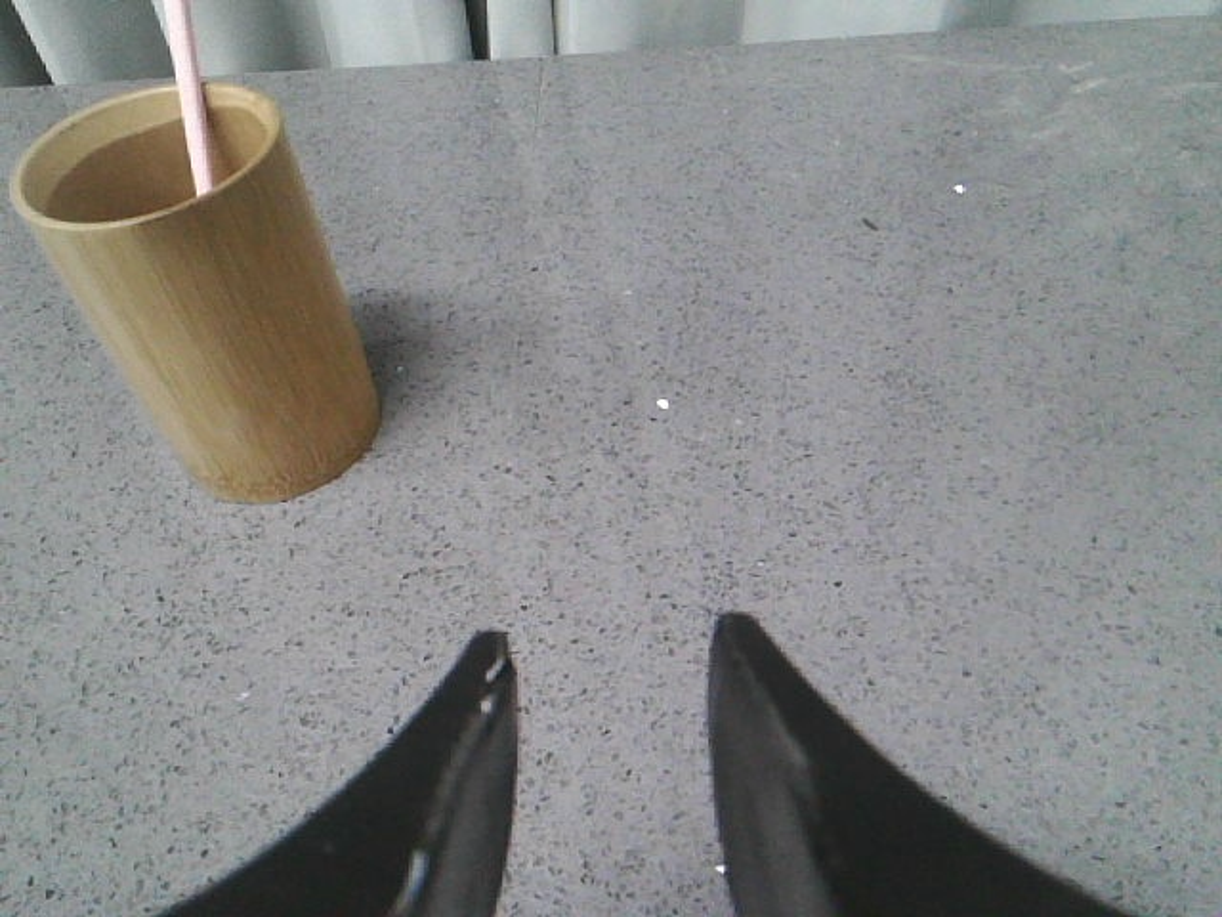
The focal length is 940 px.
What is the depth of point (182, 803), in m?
0.284
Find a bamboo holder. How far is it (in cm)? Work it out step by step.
Position in the image: (210, 295)
Opposite edges: (109, 355), (318, 224)
Apparent span = √((318 - 109)² + (355 - 224)²) = 247 px
Actual span ≈ 7.8 cm
Depth = focal length · actual span / apparent span = 940 · 7.8 / 247 = 29.7 cm
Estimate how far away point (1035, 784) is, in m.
0.272
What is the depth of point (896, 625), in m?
0.309
